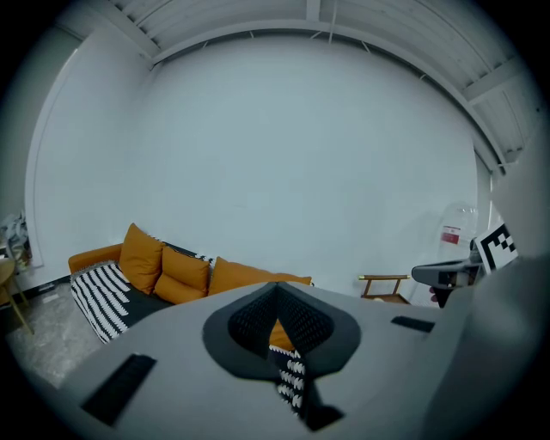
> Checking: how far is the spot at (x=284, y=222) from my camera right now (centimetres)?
It's about 70.7 cm away.
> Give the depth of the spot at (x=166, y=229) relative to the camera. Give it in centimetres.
Maybe 76.8 cm.
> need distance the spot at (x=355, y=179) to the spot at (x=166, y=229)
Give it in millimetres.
Straight line: 1278 mm.
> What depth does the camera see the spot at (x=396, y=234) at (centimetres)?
Approximately 65.5 cm.
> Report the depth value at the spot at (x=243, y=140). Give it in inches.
27.1 in or so.
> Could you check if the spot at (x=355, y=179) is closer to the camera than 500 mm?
no
